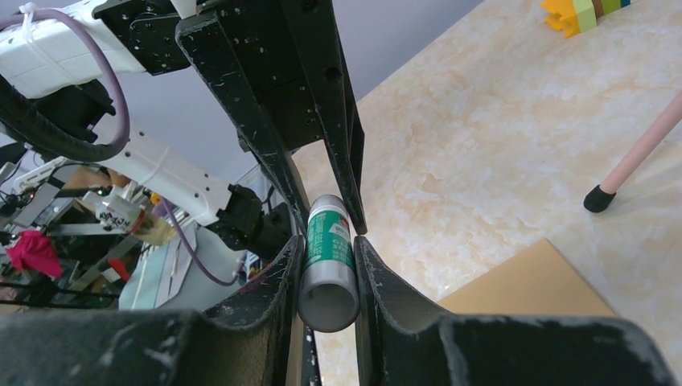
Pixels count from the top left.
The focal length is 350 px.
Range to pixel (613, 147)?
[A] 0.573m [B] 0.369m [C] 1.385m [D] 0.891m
B
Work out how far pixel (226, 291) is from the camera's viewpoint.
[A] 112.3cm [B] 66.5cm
B
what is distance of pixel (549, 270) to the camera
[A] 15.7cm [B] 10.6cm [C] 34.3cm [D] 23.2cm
C
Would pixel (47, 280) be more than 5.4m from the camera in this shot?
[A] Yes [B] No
B
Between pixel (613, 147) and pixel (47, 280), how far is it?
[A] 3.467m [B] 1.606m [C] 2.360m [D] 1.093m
A
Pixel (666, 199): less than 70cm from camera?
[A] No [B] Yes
B
